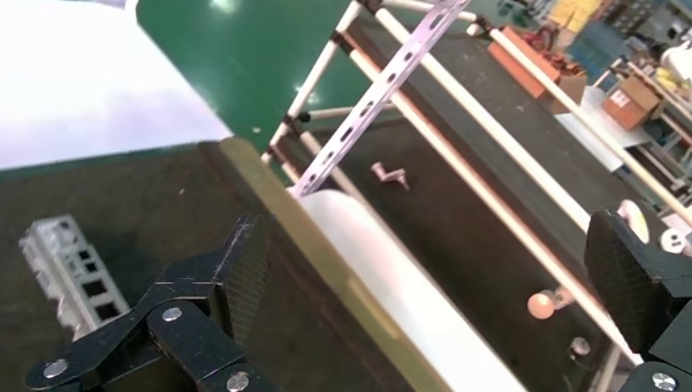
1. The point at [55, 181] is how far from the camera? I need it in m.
0.44m.
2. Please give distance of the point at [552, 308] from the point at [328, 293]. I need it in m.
1.13m.
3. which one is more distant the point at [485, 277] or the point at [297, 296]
The point at [485, 277].
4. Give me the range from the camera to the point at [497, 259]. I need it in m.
1.50m.
